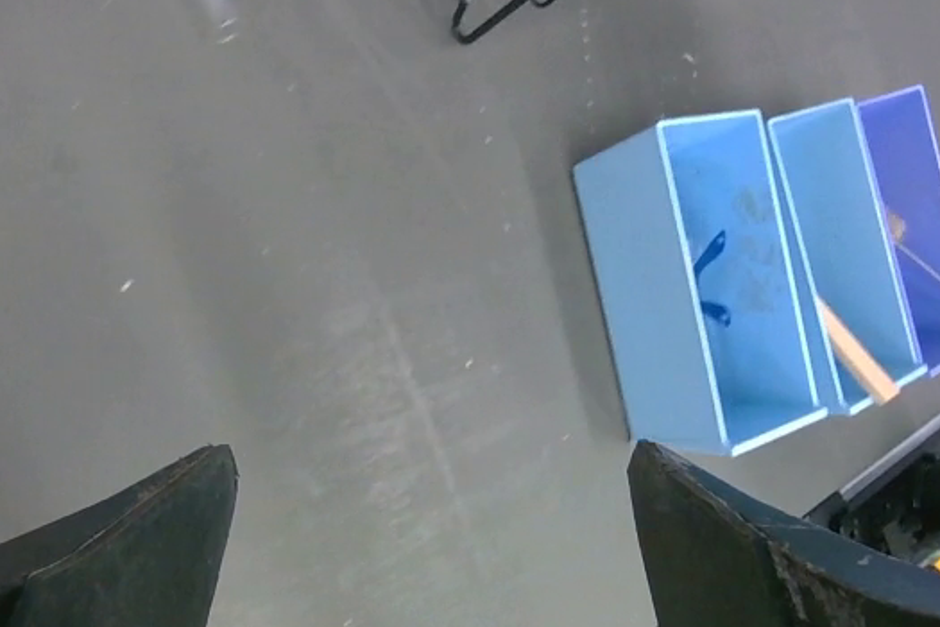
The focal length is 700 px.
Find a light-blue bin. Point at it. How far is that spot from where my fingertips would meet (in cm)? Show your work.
Where the fingertips would meet: pixel (429, 462), depth ≈ 14.9 cm
Light-blue bin: pixel (708, 387), depth ≈ 34.6 cm
Ahead = object depth − fingertip depth = 34.6 − 14.9 = 19.7 cm
Right of the fingertips ≈ 14.0 cm
Down from the fingertips ≈ -1.1 cm
Total distance = √(ahead² + right² + down²) = √(19.7² + 14.0² + (-1.1)²) = 24.2 cm
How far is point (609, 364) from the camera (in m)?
0.41
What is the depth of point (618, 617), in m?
0.40
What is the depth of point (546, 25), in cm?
39.9
